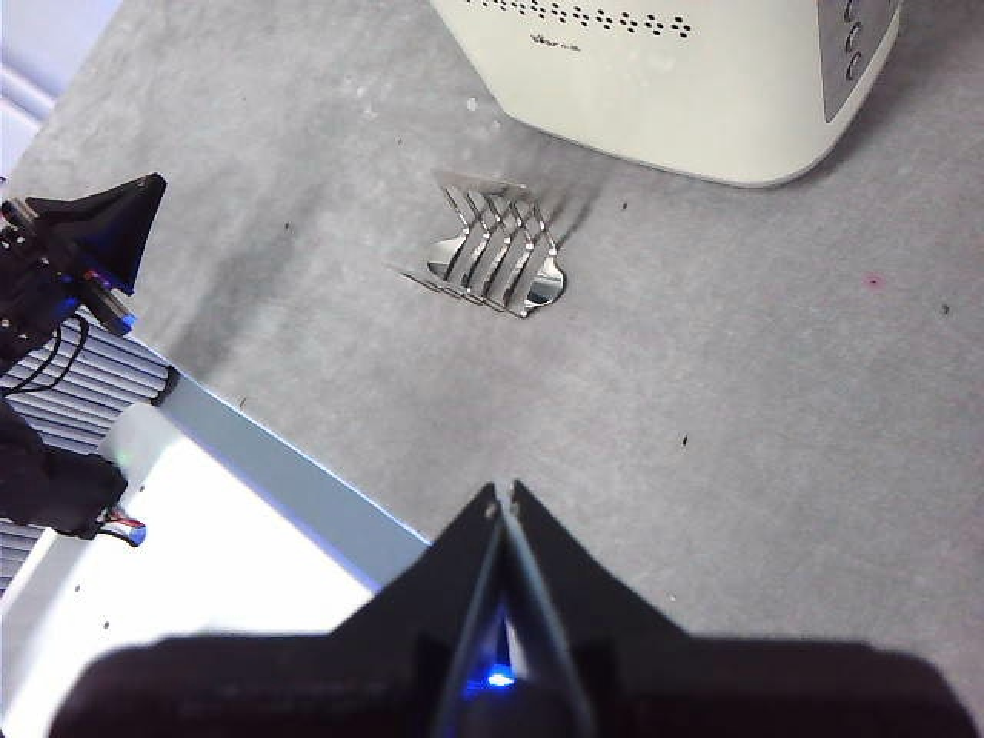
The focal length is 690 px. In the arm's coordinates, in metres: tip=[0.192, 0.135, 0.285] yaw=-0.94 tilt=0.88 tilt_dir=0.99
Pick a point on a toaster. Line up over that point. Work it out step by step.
Toaster: pixel (692, 63)
Where the gripper would land: (708, 639)
Offset right in the image: about 0.036 m (as if seen from straight overhead; perspective puts the point's pixel left of the landing spot)
Offset up in the image: about 0.245 m
Image right, in the arm's axes = (cos(yaw), sin(yaw)) = (cos(-0.94), sin(-0.94)) = (0.590, -0.808)
Image up, in the arm's axes = (-sin(yaw), cos(yaw)) = (0.808, 0.590)
Move = offset right * image right + offset up * image up = 0.036 * (0.590, -0.808) + 0.245 * (0.808, 0.590) = (0.219, 0.115) m
New position = tip + move = (0.192, 0.135) + (0.219, 0.115) = (0.411, 0.250) m
Length of the move = sqrt(0.219^2 + 0.115^2) = 0.247 m
Already lined up (within 0.02 m)? 0.247 >= 0.02, so no
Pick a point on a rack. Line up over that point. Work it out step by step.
Rack: pixel (495, 251)
Where the gripper would land: (708, 639)
Offset right in the image: about -0.119 m
Offset up in the image: about 0.260 m
Image right, in the arm's axes = (cos(yaw), sin(yaw)) = (cos(-0.94), sin(-0.94)) = (0.590, -0.808)
Image up, in the arm's axes = (-sin(yaw), cos(yaw)) = (0.808, 0.590)
Move = offset right * image right + offset up * image up = -0.119 * (0.590, -0.808) + 0.260 * (0.808, 0.590) = (0.140, 0.250) m
New position = tip + move = (0.192, 0.135) + (0.140, 0.250) = (0.332, 0.385) m
Length of the move = sqrt(0.140^2 + 0.250^2) = 0.287 m
Already lined up (within 0.02 m)? 0.287 >= 0.02, so no
